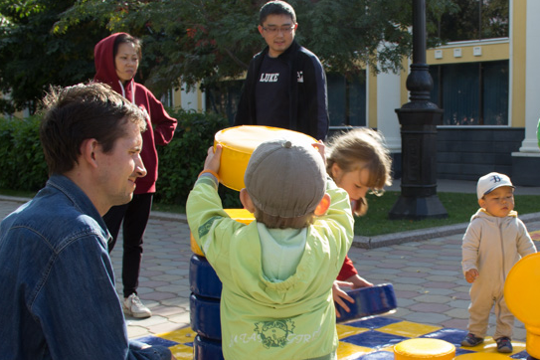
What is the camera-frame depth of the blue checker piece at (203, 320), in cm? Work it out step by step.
Edge pixels: (192, 293), (220, 340)
Physical span across the line of sight ≈ 20.0 cm
Span in the image = √((220 - 192)² + (340 - 293)²) = 55 px
Focal length ≈ 690 px
Distance = focal length × physical span / span in the image = 690 × 20.0 / 55 = 250.9 cm
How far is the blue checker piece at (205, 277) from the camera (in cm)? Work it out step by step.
Edge pixels: (205, 257), (205, 297)
Physical span across the line of sight ≈ 14.6 cm
Span in the image = 297 - 257 = 40 px
Distance = focal length × physical span / span in the image = 690 × 14.6 / 40 = 251.8 cm
